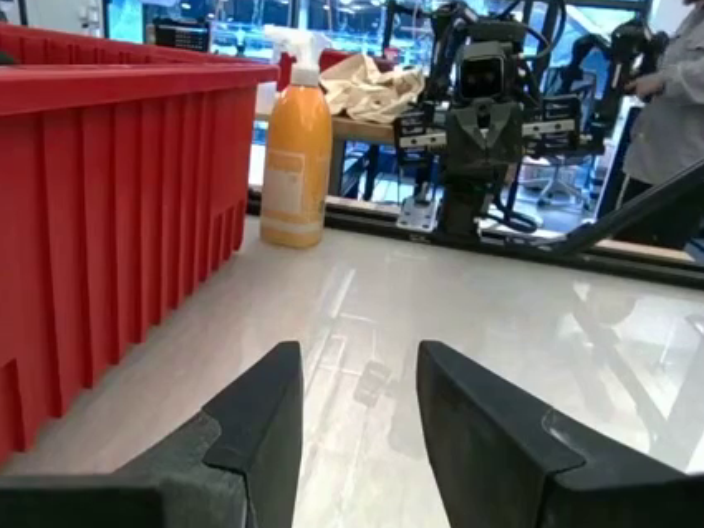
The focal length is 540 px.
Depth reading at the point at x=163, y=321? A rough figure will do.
Roughly 45cm.
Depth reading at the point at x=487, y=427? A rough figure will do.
Roughly 7cm.
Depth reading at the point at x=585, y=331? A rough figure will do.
Roughly 54cm.
